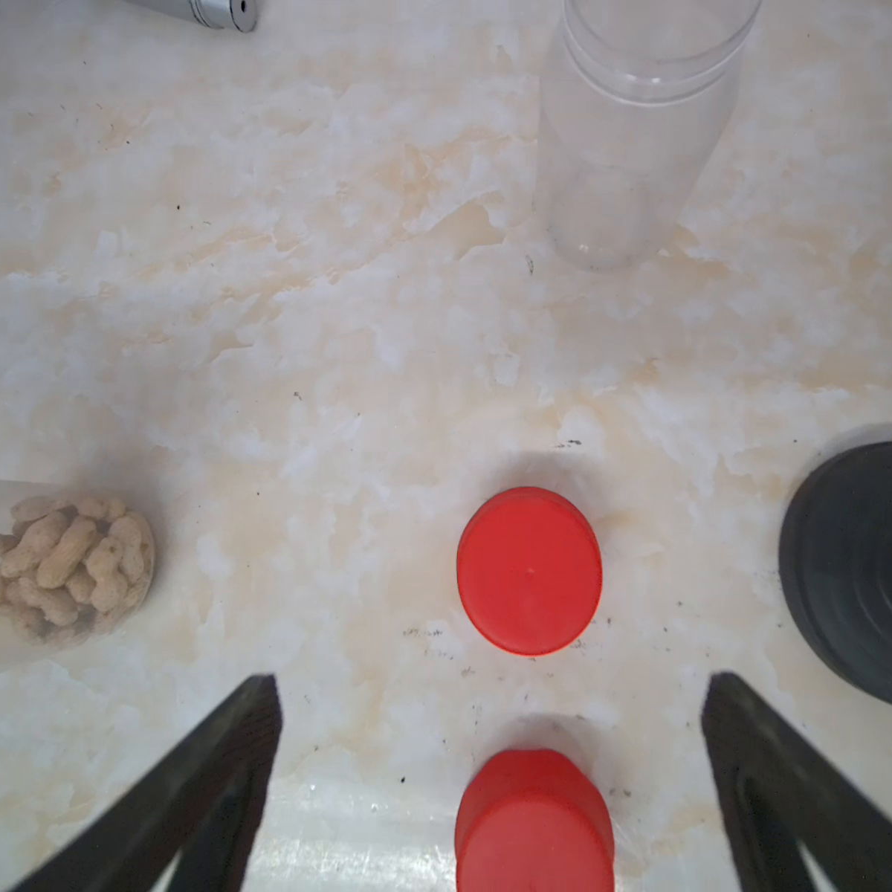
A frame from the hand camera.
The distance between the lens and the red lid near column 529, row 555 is 22.5 centimeters.
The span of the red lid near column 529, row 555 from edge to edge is 6.4 centimeters.
